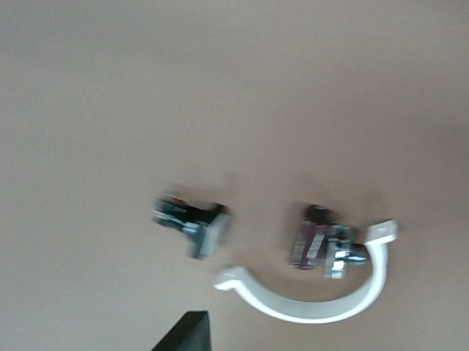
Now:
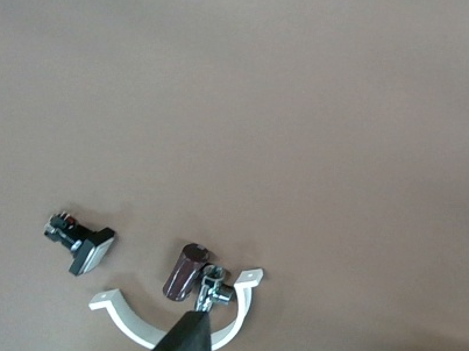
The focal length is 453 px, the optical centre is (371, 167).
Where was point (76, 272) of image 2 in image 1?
[195, 255]
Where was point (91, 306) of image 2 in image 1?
[219, 287]
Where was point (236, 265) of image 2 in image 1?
[364, 221]
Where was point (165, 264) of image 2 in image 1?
[285, 232]
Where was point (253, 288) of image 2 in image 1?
[388, 243]
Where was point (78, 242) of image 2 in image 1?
[189, 224]
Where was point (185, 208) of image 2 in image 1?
[295, 167]
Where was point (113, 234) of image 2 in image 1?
[223, 209]
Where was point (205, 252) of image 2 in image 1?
[326, 213]
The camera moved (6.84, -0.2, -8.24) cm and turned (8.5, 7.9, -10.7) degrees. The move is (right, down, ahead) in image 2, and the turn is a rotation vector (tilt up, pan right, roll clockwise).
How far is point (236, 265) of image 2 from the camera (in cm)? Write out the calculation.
Same point in image 1: (364, 221)
Lens distortion: small
Corrected for the turn = (364, 221) rotated by (-8.5, -7.9, 10.7) degrees = (283, 283)
Disparity in x = 283 − 236 = 47 px
Pixels from centre = 283 − 371 = -88 px
Depth = (focal length × move right − pixels from centre × move ahead) / disparity = (453 × 6.84 − (-88) × (-8.24)) / 47 = (3098.52 − 725.12) / 47 = 2373.4 / 47 = 50.5 cm
